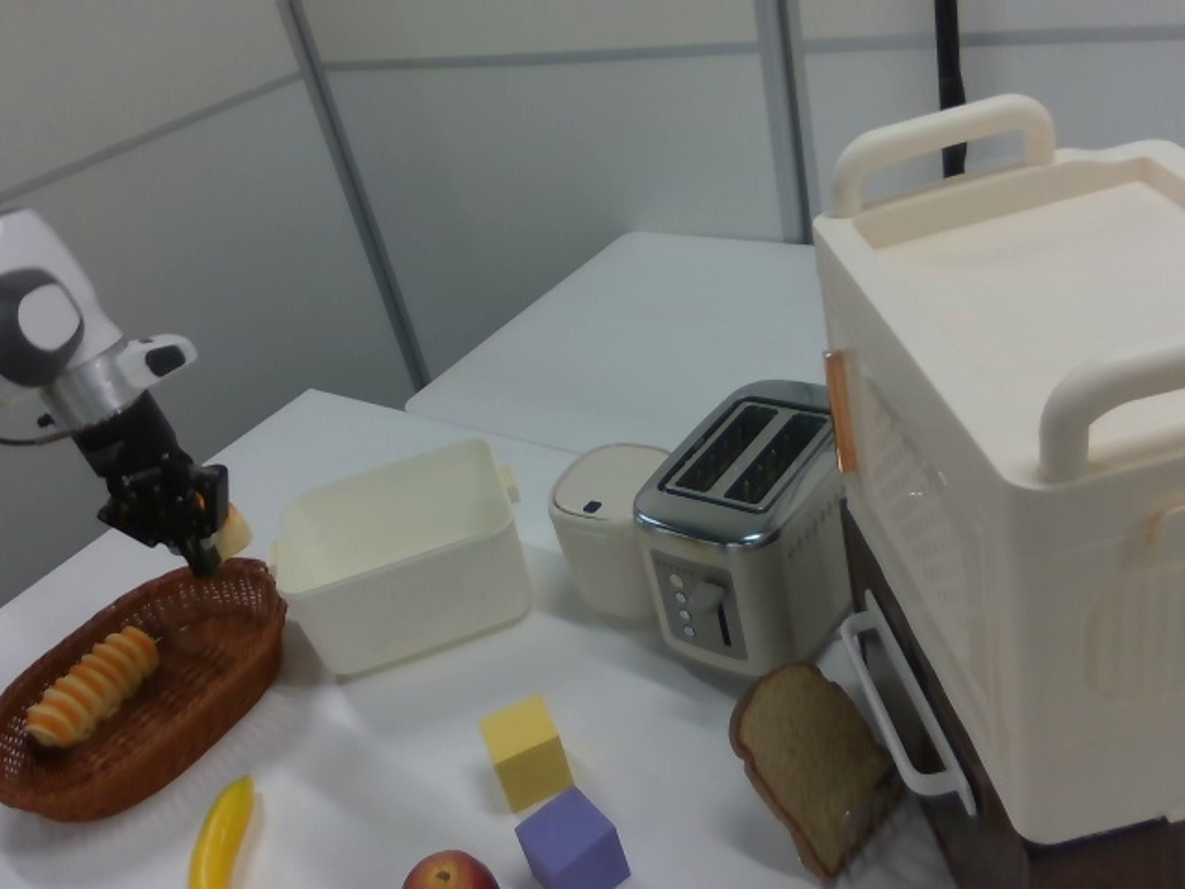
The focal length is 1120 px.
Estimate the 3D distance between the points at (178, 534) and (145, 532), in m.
0.029
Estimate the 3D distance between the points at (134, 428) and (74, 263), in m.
0.146
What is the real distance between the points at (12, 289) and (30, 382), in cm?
7.0
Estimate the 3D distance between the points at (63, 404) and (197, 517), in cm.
16.4
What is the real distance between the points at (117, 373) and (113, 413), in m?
0.038
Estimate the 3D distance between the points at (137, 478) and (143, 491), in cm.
1.3
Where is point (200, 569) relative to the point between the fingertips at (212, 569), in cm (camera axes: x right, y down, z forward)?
-0.8, -0.1, -0.8
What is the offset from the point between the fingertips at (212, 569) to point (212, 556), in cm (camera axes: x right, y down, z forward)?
0.5, -1.4, -1.6
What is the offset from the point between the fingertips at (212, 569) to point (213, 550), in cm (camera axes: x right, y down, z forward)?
0.7, -1.9, -1.7
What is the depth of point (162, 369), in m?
0.980
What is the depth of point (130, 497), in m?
1.011
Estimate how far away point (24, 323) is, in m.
0.841
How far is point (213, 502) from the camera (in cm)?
101.3
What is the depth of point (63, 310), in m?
0.883
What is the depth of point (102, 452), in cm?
96.8
